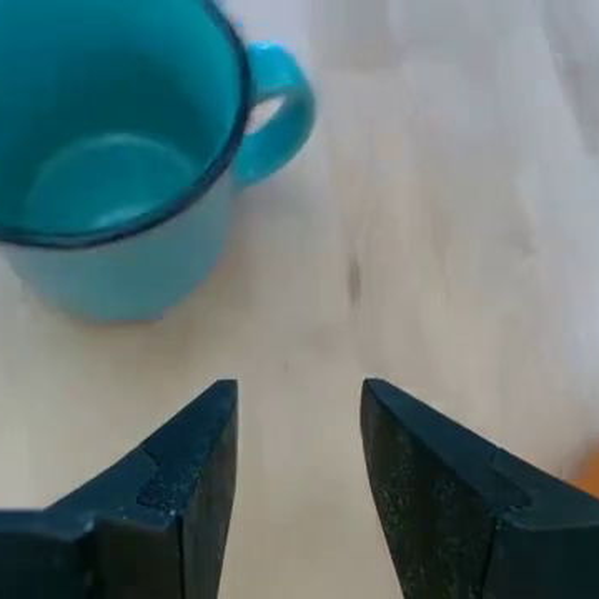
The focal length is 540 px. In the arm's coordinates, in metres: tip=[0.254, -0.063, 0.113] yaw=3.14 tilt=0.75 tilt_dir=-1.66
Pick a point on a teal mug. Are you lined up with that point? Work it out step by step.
Teal mug: pixel (70, 105)
Where the gripper would land, going straight down: (251, 466)
Gap right in the picture ≈ -0.080 m
Gap up in the picture ≈ 0.144 m
Picture right, in the arm's axes = (cos(yaw), sin(yaw)) = (cos(3.14), sin(3.14)) = (-1.000, 0.002)
Picture up, in the arm's axes = (-sin(yaw), cos(yaw)) = (-0.002, -1.000)
Move = gap right × picture right + gap up × picture up = -0.080 × (-1.000, 0.002) + 0.144 × (-0.002, -1.000) = (0.080, -0.144) m
New position = tip + move = (0.254, -0.063) + (0.080, -0.144) = (0.334, -0.207) m
Length of the move = √(0.080² + (-0.144)²) = 0.165 m
Lined up (within 0.02 m)? 0.165 ≥ 0.02, so no
